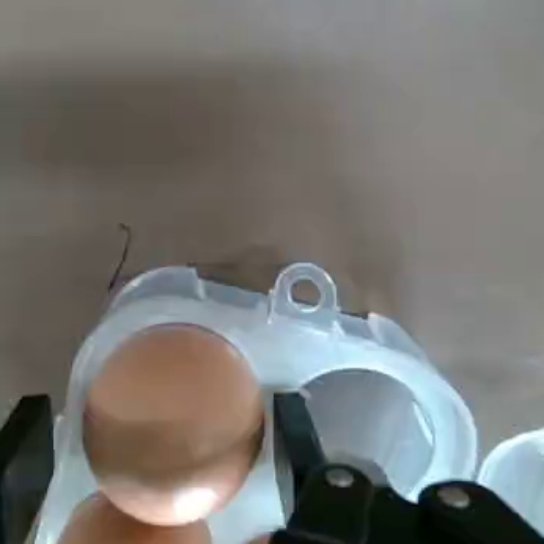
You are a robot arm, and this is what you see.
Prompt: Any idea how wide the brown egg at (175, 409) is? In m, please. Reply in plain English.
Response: To fit around the brown egg at (175, 409), the fingers should spread 0.041 meters.

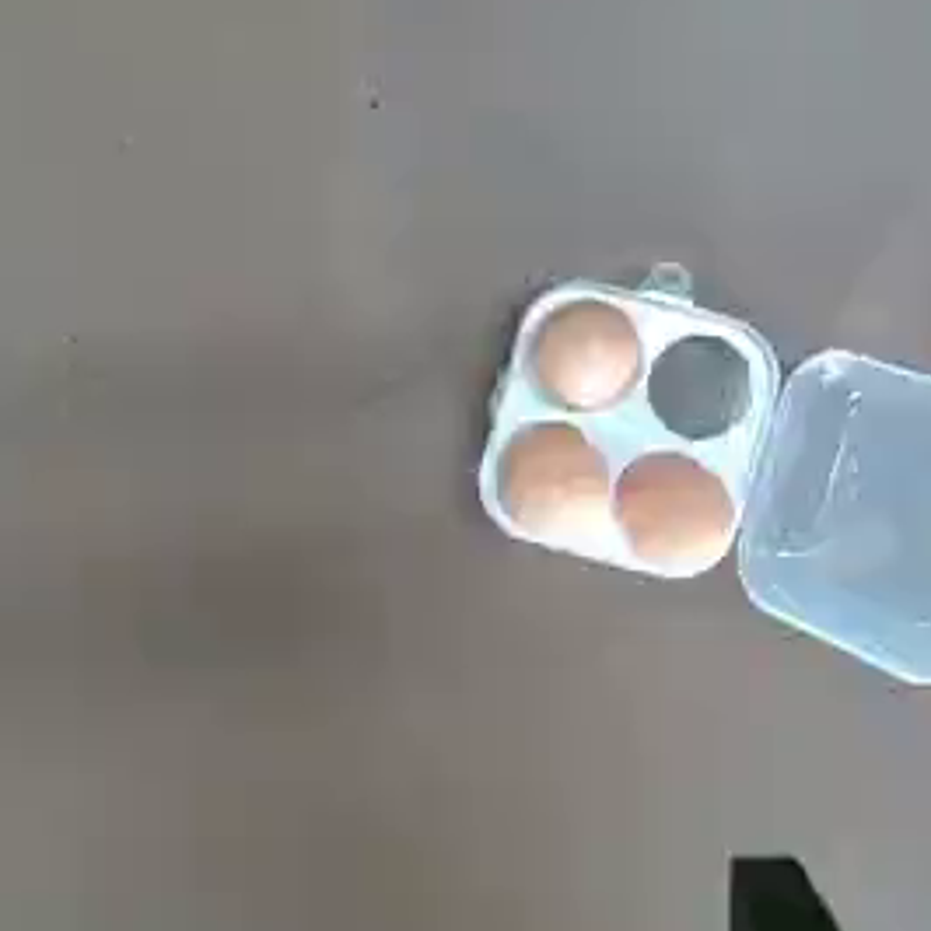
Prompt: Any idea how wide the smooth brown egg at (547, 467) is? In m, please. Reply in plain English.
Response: To fit around the smooth brown egg at (547, 467), the fingers should spread 0.041 meters.

